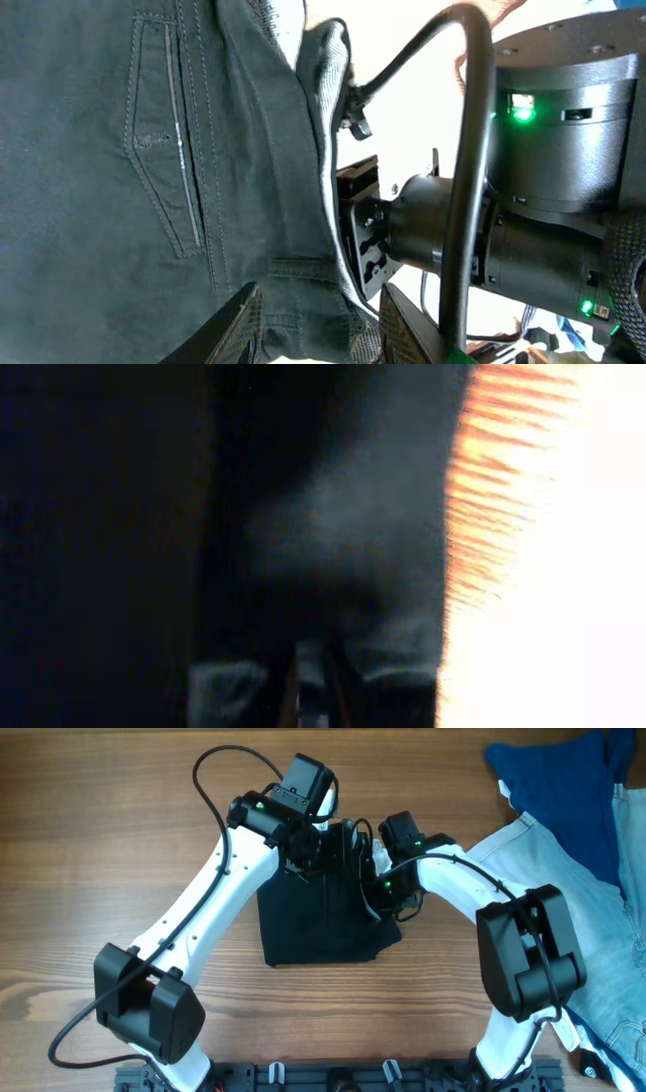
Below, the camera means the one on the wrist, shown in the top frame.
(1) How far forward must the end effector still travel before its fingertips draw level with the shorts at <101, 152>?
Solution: That'd be 12.7 cm.
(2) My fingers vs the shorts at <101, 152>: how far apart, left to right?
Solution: Roughly 14.4 cm left.
